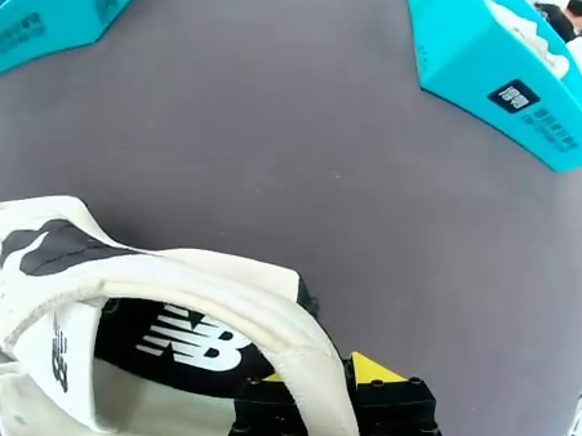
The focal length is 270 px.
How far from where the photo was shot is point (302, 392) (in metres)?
0.064

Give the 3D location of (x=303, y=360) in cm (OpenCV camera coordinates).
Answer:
(0.3, 4.0, 6.8)

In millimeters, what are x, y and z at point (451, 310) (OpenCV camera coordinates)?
(163, 93, 232)

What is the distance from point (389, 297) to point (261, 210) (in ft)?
0.439

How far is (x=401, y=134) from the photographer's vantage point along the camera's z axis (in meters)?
0.259

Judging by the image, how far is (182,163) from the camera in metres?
0.214

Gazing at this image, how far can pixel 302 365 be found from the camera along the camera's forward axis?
6.8 centimetres

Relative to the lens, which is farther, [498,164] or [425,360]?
[498,164]

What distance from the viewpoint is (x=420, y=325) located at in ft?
0.730

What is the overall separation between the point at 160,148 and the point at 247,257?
12.2cm

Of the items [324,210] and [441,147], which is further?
[441,147]

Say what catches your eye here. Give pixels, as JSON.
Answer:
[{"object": "dark insole", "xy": [163, 350]}]

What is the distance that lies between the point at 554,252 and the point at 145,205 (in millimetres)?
563

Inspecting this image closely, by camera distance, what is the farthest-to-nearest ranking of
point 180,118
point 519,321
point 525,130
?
point 525,130 > point 519,321 > point 180,118

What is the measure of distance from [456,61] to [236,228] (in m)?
0.279

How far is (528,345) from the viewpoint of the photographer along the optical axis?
0.247 m

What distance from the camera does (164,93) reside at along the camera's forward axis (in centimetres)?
22.3

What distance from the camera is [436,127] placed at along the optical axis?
272 mm
